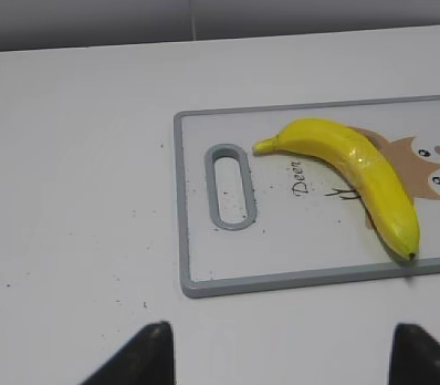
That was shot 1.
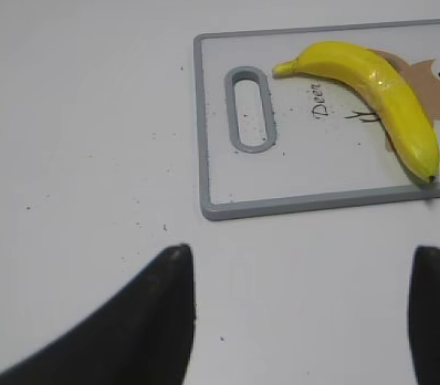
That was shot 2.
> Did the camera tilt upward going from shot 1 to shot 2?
no
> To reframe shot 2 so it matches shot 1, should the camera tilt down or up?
up
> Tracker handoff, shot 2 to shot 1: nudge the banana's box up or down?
down
